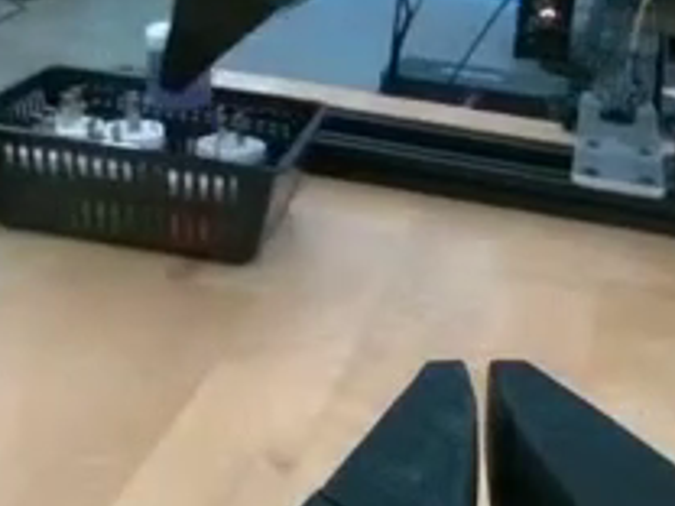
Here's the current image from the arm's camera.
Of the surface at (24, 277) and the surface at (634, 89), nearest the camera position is the surface at (24, 277).
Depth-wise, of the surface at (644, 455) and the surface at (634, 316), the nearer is the surface at (644, 455).
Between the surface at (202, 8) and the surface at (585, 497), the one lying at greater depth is the surface at (202, 8).
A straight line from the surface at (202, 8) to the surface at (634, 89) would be 297 mm long.
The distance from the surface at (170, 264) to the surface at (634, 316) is 209 mm.
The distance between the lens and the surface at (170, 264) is 475 mm.
